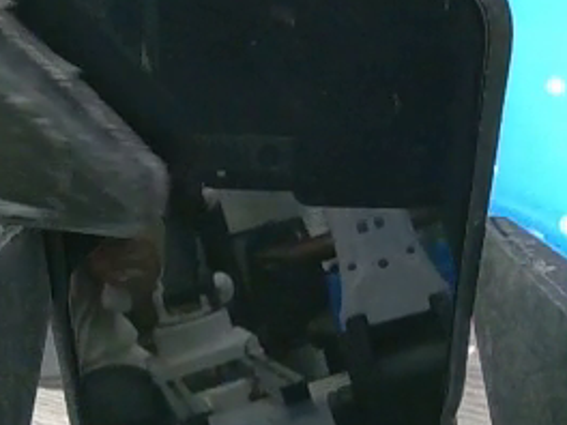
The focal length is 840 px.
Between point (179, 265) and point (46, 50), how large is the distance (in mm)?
44

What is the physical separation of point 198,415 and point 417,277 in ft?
0.16

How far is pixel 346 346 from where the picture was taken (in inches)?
5.86

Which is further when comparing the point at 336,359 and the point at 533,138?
the point at 533,138

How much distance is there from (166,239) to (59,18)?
4.0 centimetres

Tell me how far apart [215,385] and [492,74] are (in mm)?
75

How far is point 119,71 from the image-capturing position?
12.1 centimetres

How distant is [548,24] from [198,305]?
296mm

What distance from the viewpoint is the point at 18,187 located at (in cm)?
12.0

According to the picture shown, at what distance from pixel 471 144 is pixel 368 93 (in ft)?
0.06

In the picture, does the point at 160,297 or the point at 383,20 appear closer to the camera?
the point at 383,20

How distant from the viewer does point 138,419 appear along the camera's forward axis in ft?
0.53

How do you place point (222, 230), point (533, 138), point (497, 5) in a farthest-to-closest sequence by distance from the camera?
point (533, 138)
point (222, 230)
point (497, 5)

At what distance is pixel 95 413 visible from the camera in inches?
6.33

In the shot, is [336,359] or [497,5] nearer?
[497,5]

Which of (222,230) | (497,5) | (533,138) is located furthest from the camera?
(533,138)

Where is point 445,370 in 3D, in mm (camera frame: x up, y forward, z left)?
(-27, 150, -28)

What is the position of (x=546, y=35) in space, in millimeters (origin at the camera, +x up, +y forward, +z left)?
(82, 385, -122)

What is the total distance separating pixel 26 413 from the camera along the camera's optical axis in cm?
13.0

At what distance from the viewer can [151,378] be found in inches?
6.12

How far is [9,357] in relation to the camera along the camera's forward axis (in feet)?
0.39

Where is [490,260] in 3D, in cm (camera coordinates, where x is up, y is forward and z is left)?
(-0.7, 13.4, -3.3)

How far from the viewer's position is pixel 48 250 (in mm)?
139
